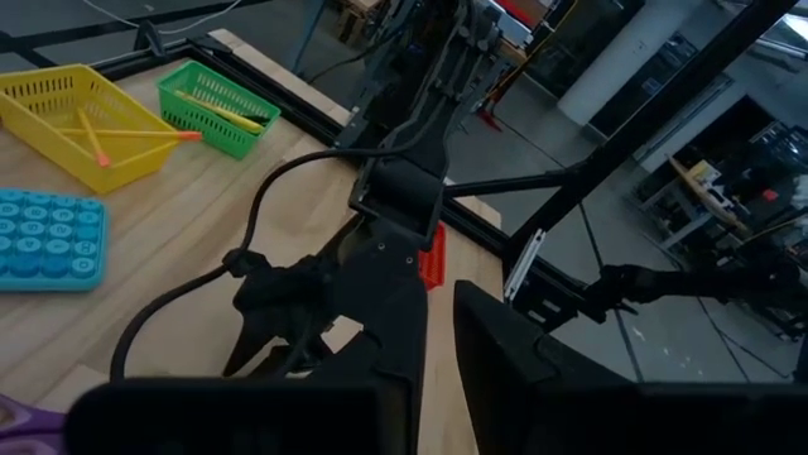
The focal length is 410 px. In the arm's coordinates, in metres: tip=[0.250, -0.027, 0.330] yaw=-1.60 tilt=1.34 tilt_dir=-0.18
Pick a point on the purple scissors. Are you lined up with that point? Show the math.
Purple scissors: pixel (32, 425)
Where the gripper would land if lowered straight down: below the image
Error right in the image: about -0.122 m
Error up in the image: about 0.078 m
Image right, in the arm's axes = (cos(yaw), sin(yaw)) = (cos(-1.60), sin(-1.60)) = (-0.029, -1.000)
Image up, in the arm's axes = (-sin(yaw), cos(yaw)) = (1.000, -0.029)
Move = error right * image right + error up * image up = -0.122 * (-0.029, -1.000) + 0.078 * (1.000, -0.029) = (0.082, 0.120) m
New position = tip + move = (0.250, -0.027) + (0.082, 0.120) = (0.332, 0.093) m
Distance to move = sqrt(0.082^2 + 0.120^2) = 0.145 m
Lined up (within 0.02 m)? 0.145 >= 0.02, so no
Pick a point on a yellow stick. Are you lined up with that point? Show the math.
Yellow stick: pixel (102, 157)
Where the gripper would land if lowered straight down: below the image
Error right in the image: about -0.212 m
Error up in the image: about 0.296 m
Image right, in the arm's axes = (cos(yaw), sin(yaw)) = (cos(-1.60), sin(-1.60)) = (-0.029, -1.000)
Image up, in the arm's axes = (-sin(yaw), cos(yaw)) = (1.000, -0.029)
Move = error right * image right + error up * image up = -0.212 * (-0.029, -1.000) + 0.296 * (1.000, -0.029) = (0.302, 0.203) m
New position = tip + move = (0.250, -0.027) + (0.302, 0.203) = (0.552, 0.176) m
Distance to move = sqrt(0.302^2 + 0.203^2) = 0.364 m
Lined up (within 0.02 m)? 0.364 >= 0.02, so no
